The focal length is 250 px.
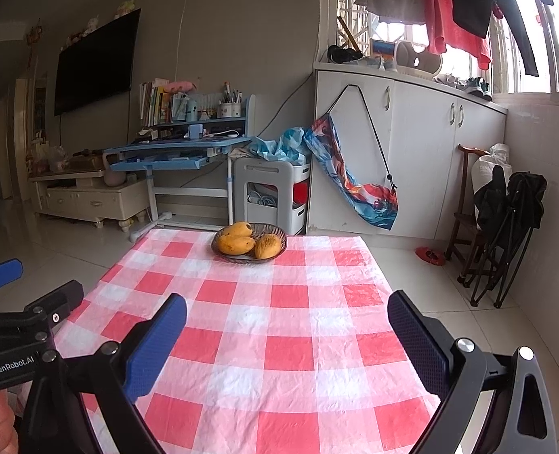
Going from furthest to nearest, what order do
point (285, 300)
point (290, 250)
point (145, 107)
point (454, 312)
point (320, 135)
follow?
point (145, 107) → point (320, 135) → point (454, 312) → point (290, 250) → point (285, 300)

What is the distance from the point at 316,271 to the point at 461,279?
1094 mm

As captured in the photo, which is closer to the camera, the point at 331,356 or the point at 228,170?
the point at 331,356

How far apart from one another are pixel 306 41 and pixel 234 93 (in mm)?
545

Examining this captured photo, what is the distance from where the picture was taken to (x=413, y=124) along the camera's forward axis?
107.2 centimetres

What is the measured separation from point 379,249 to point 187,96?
59.49 inches

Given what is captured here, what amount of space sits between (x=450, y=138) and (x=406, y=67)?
21.37 inches

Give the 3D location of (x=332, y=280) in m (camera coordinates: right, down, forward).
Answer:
(0.086, 0.088, 0.398)

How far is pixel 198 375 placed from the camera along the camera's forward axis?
0.226 m

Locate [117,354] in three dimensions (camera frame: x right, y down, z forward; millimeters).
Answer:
(-54, 42, 62)

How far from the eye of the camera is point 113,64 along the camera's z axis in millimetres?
1292

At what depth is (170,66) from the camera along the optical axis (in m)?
1.320

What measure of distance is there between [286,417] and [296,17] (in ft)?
5.662

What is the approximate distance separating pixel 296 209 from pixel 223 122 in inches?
26.97

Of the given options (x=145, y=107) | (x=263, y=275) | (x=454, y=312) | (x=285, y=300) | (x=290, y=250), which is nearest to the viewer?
(x=285, y=300)

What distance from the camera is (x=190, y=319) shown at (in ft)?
1.001

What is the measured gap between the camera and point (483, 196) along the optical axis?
32.76 inches

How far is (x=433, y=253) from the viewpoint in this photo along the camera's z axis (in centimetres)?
125.9

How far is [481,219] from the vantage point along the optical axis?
81.2 centimetres

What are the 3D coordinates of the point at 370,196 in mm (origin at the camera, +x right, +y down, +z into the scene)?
(458, -155, 1197)

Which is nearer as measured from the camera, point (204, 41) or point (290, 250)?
point (290, 250)

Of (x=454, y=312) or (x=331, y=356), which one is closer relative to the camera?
(x=331, y=356)

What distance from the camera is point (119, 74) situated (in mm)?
1325
